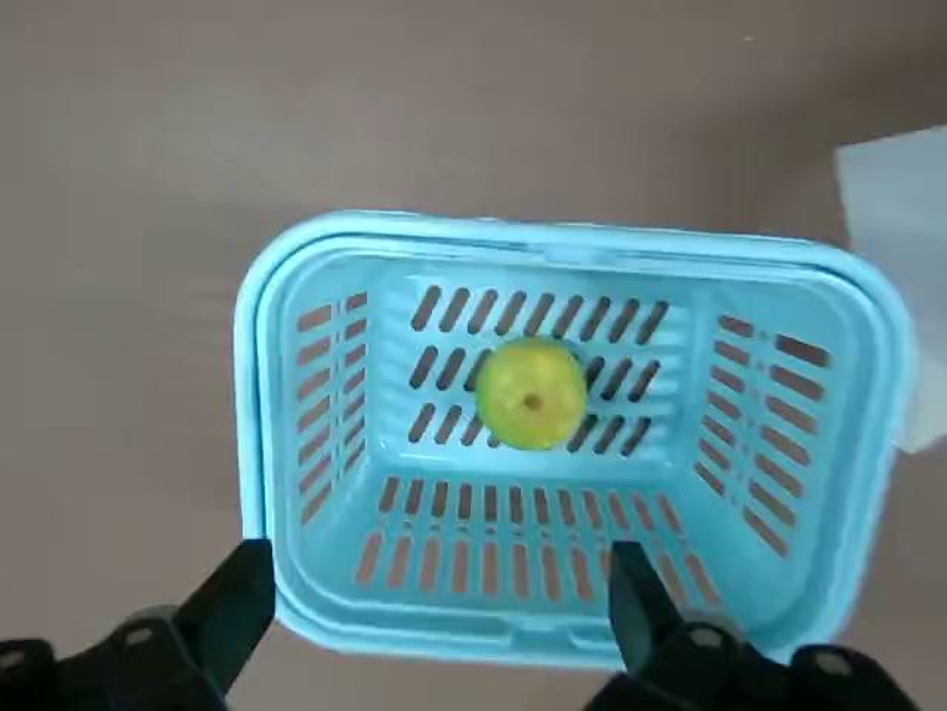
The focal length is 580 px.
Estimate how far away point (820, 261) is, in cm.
25.8
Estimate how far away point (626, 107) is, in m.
0.412
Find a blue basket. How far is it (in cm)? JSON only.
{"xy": [576, 233], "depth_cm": 26.3}
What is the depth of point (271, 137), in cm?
42.2
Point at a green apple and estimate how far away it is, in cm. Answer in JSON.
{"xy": [533, 393], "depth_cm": 39.1}
